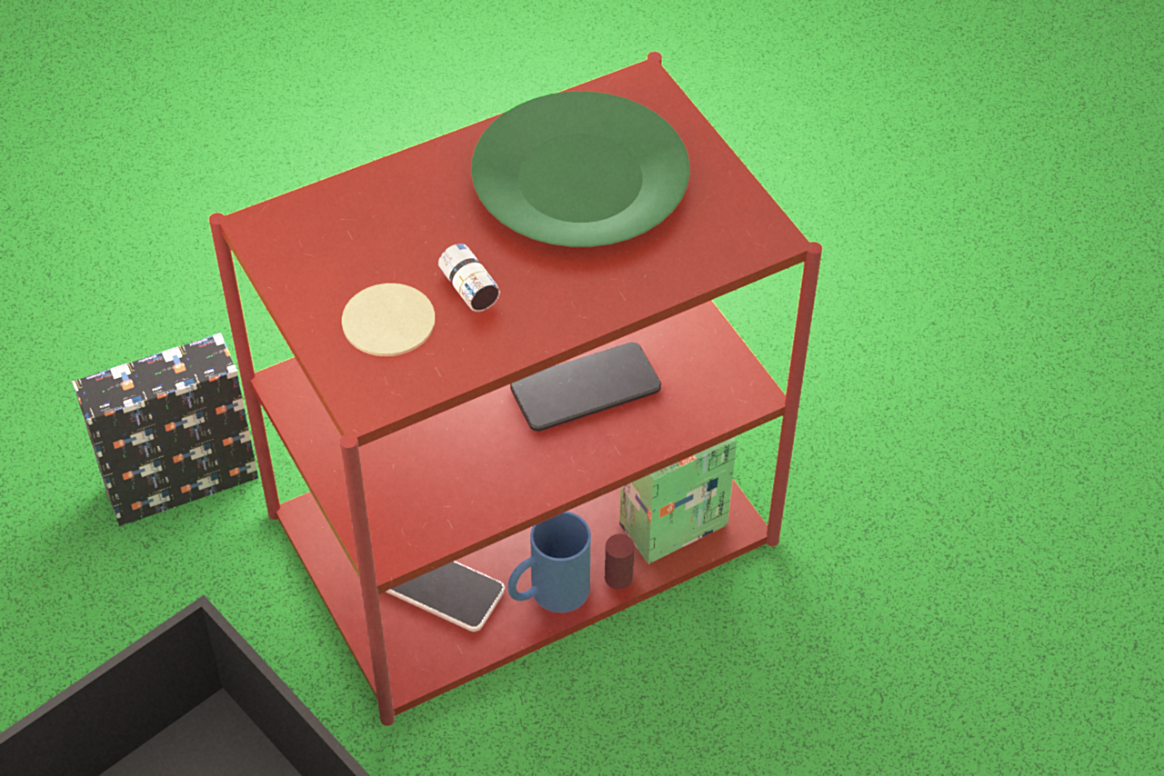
**How long would a straight line from the box at x=168, y=428 to the plate at x=580, y=168 be in feet? Round it.**
approx 2 ft

**What depth would a depth sensor at the camera report for the box at x=168, y=428 in feet? Round it.**
The camera is 7 ft from the box at x=168, y=428.

**Camera distance of the plate at x=580, y=168 in feet? Round it.**
Roughly 7 ft from the viewpoint.

**What is the distance between the camera and the cylinder at x=619, y=562 in feet? Round it.**
Looks like 7 ft.

